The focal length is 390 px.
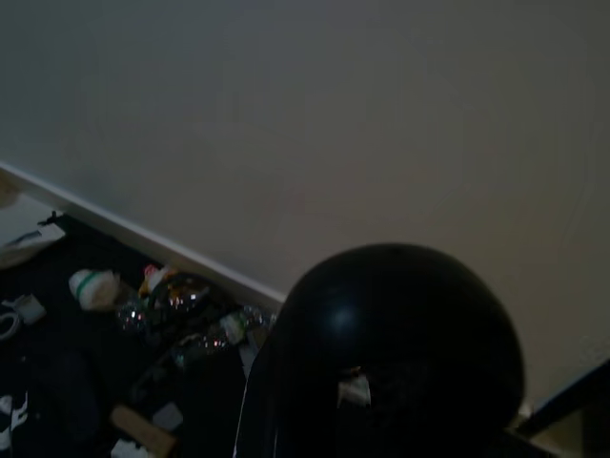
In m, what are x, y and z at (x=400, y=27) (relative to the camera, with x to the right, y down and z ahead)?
(0.073, -0.147, 0.279)

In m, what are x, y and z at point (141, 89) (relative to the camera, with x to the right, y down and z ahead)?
(-0.188, -0.162, 0.449)

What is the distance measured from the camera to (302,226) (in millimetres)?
473

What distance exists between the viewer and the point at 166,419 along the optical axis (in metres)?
0.530

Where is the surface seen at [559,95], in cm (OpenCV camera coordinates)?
(17.9, -9.1, 26.2)

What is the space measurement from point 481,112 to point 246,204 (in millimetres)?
299

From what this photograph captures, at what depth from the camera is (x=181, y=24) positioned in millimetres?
365

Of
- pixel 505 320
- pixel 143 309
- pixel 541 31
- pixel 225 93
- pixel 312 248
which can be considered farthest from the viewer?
pixel 143 309

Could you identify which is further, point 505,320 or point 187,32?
point 187,32

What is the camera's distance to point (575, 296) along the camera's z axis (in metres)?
0.360

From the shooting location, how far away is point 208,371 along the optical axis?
1.892ft

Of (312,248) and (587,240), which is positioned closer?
(587,240)

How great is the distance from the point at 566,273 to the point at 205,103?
396 millimetres

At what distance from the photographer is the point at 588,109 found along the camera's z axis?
0.260 metres

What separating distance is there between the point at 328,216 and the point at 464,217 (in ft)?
0.485

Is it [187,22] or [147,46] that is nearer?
[187,22]

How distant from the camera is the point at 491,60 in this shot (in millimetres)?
267

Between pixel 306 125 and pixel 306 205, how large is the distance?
103 millimetres

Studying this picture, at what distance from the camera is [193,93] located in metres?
0.417

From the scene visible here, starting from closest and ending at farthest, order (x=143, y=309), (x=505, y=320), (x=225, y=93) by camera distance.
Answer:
(x=505, y=320)
(x=225, y=93)
(x=143, y=309)

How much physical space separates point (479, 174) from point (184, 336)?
0.479m

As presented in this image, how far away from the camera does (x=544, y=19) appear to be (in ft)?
0.786

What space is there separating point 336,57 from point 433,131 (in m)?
0.101
